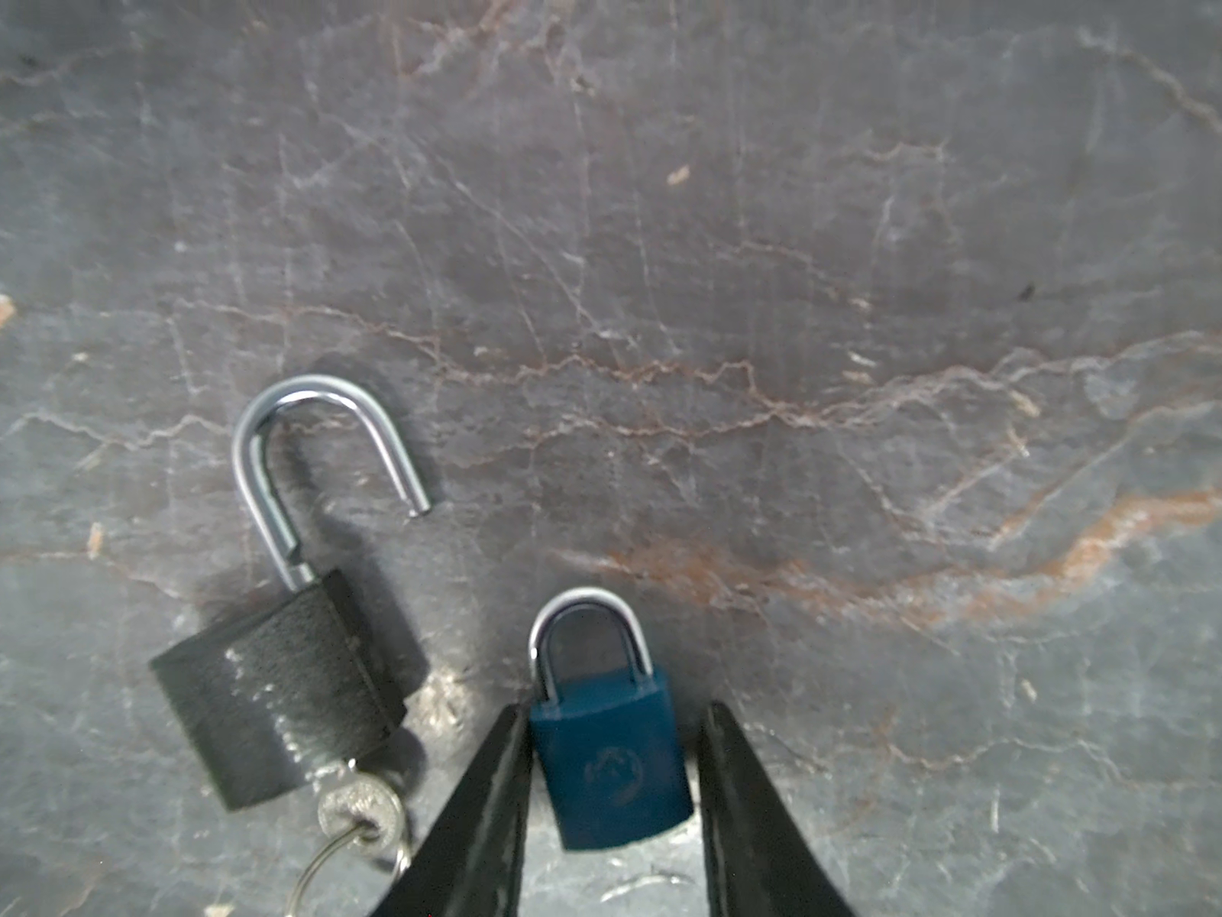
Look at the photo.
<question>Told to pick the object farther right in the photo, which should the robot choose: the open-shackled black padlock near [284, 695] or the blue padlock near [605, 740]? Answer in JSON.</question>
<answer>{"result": "the blue padlock"}</answer>
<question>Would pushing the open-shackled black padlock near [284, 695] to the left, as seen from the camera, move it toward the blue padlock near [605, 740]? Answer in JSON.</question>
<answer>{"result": "no"}</answer>
